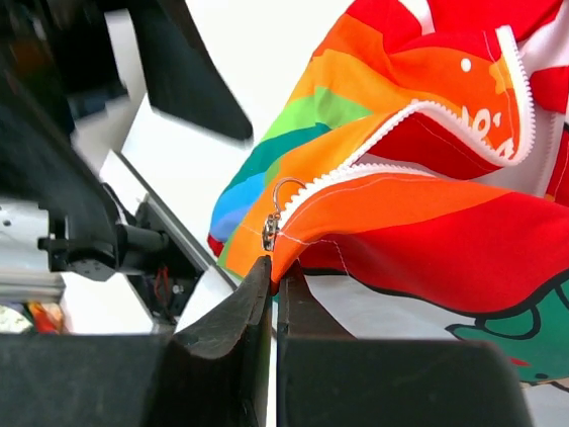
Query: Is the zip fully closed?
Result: No, it's open.
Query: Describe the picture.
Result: A black gripper holds the metal zip pull of a colourful rainbow-striped fabric item with a white zip, lying on a white surface, with dark equipment at the left.
Query: Between the surface at column 200, row 238 and the surface at column 309, row 211, how far is it? (Unit: cm) Tell me briefly.
Result: approx 39.2 cm
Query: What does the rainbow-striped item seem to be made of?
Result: Soft fabric
Query: How far is the surface at column 165, row 270 from where the picture was taken? (Unit: cm) Answer in a sentence.
Result: The depth is 51.8 cm.
Query: Using depth, how far is the zip slider located at column 271, row 228 from the surface at column 114, row 187? (Unit: cm) Answer in a sentence.
Result: The distance is about 63.0 cm.
